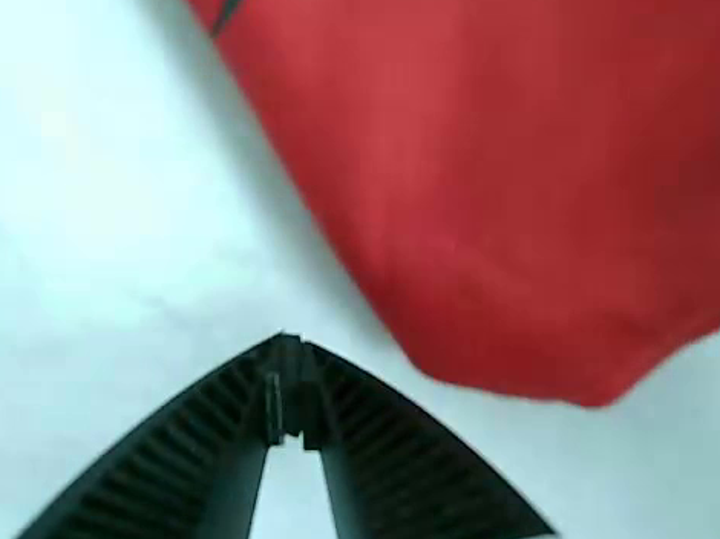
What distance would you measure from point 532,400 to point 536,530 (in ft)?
0.177

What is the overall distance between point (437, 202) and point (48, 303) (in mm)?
77

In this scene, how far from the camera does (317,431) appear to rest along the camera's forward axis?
0.362 feet

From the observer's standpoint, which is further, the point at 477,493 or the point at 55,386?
the point at 55,386

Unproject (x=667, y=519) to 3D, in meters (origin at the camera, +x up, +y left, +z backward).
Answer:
(-0.050, -0.062, -0.143)

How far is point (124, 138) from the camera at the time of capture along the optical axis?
126 mm

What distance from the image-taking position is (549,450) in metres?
0.140

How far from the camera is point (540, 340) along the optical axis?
0.433ft

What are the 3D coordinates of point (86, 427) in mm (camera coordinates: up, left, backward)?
(-32, 55, -138)

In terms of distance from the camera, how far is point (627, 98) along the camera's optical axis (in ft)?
0.413

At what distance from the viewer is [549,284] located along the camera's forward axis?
0.432 feet

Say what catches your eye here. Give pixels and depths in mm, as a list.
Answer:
- red shirt [535, 121]: 127 mm

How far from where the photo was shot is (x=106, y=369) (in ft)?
0.444

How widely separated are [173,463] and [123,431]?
4.8 cm

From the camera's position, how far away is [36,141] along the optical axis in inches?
4.97

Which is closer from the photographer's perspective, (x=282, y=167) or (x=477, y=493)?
(x=477, y=493)

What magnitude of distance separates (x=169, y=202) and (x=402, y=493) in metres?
0.070
